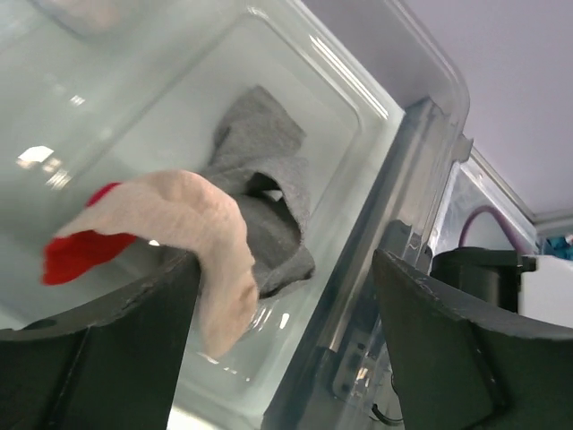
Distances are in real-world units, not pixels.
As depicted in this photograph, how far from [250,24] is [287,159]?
0.181 meters

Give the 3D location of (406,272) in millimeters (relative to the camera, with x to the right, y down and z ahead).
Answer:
(38, 18, 114)

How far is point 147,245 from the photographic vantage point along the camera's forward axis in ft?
0.877

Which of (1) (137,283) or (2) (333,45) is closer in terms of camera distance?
(1) (137,283)

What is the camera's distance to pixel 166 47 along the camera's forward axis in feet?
1.023

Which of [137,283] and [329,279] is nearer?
[137,283]

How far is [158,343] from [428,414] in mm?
78

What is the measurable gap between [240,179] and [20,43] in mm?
189

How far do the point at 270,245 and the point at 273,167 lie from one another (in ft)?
0.191

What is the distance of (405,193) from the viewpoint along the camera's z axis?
0.427m

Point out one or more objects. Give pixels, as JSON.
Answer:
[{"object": "beige sock", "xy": [179, 215]}, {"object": "grey sock", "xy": [255, 152]}, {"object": "clear bin", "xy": [437, 63]}]

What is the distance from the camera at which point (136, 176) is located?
0.275m

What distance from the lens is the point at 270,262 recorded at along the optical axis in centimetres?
28.0

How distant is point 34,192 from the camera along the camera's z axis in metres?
0.235

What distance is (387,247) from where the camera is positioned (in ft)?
1.268

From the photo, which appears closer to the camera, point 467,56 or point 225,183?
point 225,183

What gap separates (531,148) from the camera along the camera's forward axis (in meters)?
0.488

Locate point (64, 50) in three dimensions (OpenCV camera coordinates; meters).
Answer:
(-0.173, -0.129, 0.267)
